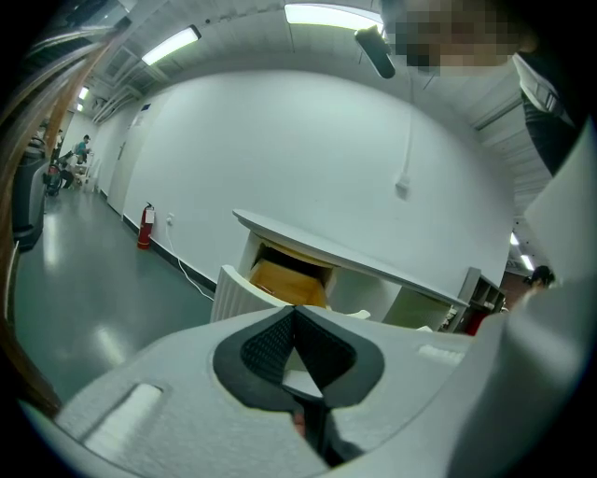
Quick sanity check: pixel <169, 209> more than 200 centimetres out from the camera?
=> nope
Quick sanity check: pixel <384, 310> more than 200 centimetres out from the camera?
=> nope
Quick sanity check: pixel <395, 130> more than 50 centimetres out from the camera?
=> yep
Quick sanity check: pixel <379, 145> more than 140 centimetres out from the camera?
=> nope
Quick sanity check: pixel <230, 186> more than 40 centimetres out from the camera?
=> yep
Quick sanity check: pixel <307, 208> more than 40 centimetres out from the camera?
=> yep
